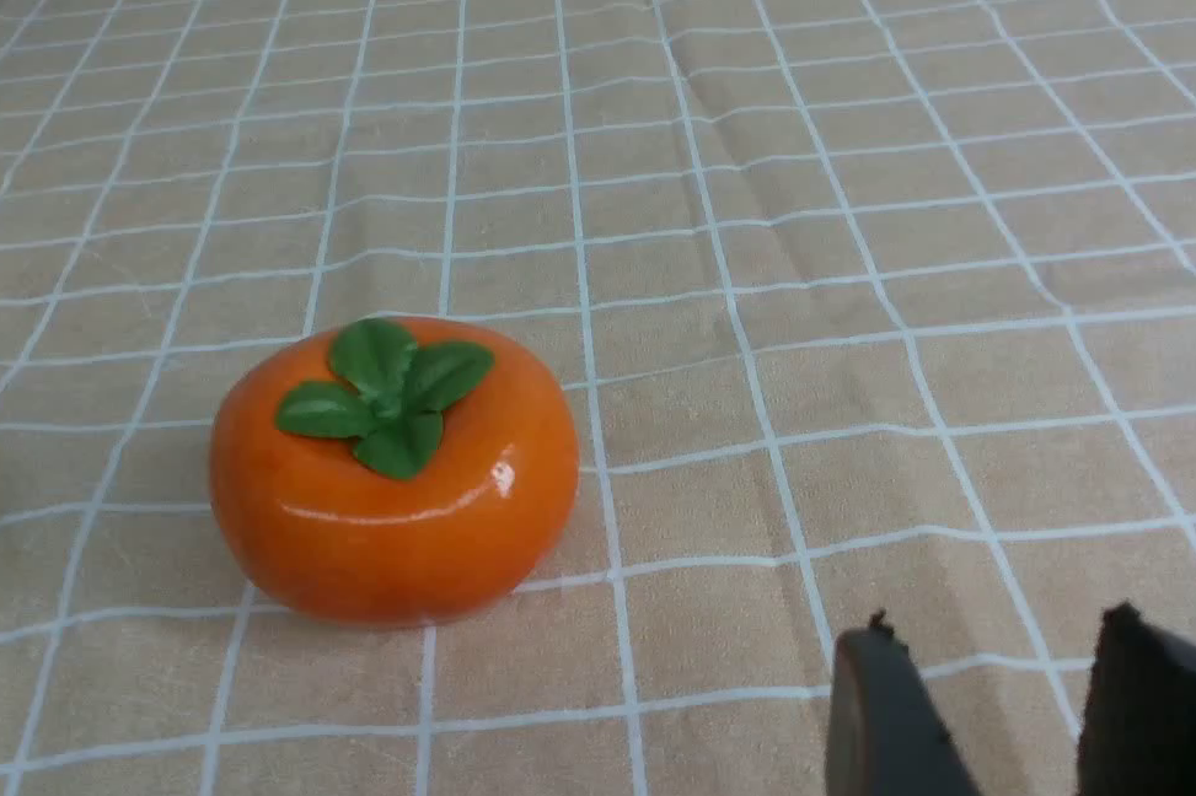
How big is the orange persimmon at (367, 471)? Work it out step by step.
True span ≈ 8.6 cm
Opposite edges: (209, 471), (578, 471)
Span in the image = 578 - 209 = 369 px
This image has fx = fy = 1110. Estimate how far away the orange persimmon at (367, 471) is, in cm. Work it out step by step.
Depth = focal length · true span / span in the image = 1110 · 8.6 / 369 = 25.9 cm
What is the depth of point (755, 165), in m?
0.429
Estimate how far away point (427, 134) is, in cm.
47.6
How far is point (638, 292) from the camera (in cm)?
37.7
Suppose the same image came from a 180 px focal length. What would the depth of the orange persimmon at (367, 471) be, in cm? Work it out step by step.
Depth = focal length · true span / span in the image = 180 · 8.6 / 369 = 4.2 cm
